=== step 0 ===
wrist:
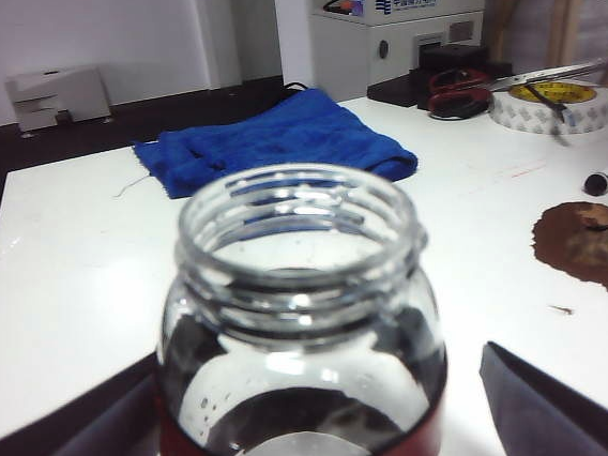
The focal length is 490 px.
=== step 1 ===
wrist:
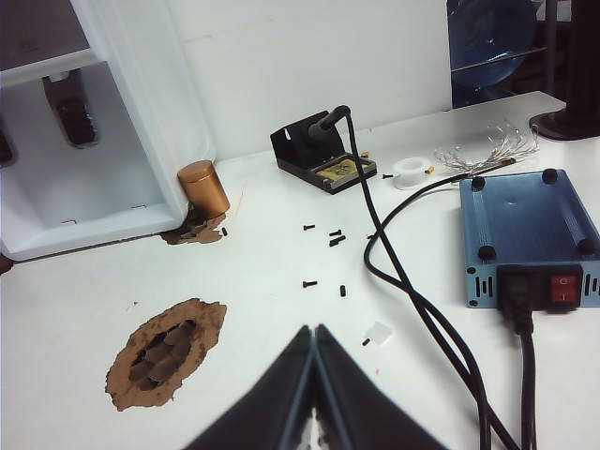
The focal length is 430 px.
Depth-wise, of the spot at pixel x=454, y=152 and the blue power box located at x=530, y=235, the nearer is the blue power box located at x=530, y=235.
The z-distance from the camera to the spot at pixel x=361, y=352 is 0.31 meters.
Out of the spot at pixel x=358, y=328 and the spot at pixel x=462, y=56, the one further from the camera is the spot at pixel x=462, y=56.
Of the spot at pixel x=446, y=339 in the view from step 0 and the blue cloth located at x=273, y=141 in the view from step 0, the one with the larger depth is the blue cloth located at x=273, y=141 in the view from step 0.
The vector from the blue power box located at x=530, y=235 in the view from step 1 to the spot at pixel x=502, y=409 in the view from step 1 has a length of 0.13 meters.
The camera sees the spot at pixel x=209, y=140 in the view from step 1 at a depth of 0.70 meters.
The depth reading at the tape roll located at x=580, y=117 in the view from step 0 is 0.46 meters.
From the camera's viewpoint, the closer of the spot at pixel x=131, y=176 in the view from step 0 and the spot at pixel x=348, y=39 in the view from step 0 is the spot at pixel x=131, y=176 in the view from step 0.
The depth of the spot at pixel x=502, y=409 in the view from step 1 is 0.25 meters.
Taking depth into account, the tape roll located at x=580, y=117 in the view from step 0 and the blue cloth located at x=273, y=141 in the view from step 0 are 0.30 meters apart.
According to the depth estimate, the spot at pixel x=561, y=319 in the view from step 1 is 0.29 meters from the camera.
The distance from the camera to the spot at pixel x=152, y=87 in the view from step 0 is 3.77 meters.
